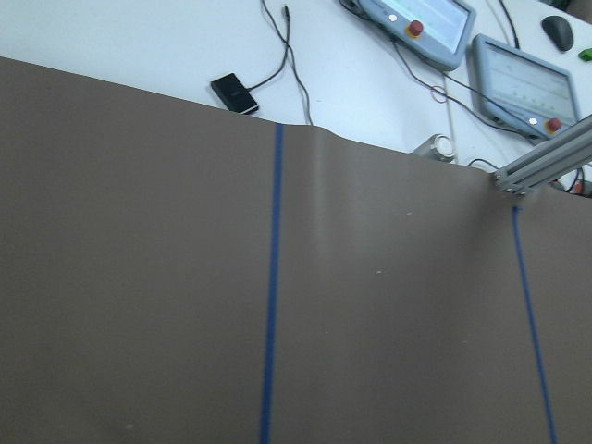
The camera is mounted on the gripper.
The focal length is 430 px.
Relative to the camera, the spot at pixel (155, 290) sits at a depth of 43cm.
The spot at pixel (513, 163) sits 67cm from the camera.
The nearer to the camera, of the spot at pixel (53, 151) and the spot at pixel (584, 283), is the spot at pixel (53, 151).
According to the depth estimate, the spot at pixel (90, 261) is 41cm from the camera.
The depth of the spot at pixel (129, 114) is 48cm.
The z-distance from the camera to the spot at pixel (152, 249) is 44cm.
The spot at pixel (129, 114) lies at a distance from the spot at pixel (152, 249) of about 16cm.
